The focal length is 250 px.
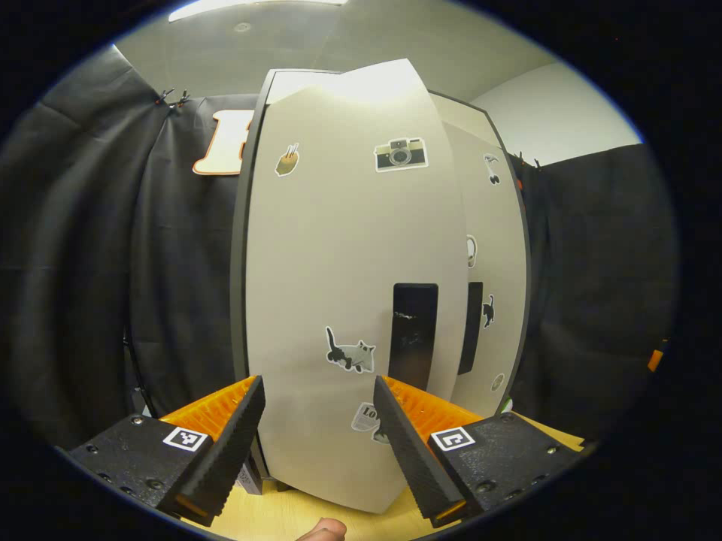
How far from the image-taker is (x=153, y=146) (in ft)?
1.539

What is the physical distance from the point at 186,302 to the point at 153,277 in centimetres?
13.7

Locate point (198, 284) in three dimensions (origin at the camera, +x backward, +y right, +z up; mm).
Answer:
(-579, -467, -45)

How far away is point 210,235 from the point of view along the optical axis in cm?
59.5

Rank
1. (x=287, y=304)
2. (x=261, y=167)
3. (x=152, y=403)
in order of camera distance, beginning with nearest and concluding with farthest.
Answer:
(x=287, y=304)
(x=261, y=167)
(x=152, y=403)

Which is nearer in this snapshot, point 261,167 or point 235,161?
point 261,167

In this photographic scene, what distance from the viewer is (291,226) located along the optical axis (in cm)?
25.0

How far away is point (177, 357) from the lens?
534 mm

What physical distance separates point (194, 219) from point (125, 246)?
0.236 metres

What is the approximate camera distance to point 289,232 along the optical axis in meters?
0.250

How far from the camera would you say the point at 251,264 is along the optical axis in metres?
0.277

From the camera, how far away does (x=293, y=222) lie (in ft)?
0.812

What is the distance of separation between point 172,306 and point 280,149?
1.985ft

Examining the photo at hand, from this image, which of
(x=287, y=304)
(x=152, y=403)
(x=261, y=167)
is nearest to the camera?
(x=287, y=304)

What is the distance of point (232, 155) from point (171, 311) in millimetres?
583

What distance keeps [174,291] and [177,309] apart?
63mm

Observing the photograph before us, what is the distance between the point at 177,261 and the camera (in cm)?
55.1

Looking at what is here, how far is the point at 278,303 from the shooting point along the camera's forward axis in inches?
9.88

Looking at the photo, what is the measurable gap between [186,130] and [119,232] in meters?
0.480

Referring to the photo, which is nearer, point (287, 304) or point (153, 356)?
point (287, 304)

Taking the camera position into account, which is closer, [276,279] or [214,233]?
[276,279]

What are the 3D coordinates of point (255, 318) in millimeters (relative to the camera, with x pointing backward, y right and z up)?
(-268, -128, -67)

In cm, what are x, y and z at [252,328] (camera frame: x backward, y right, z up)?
(-27.0, -13.4, -8.4)
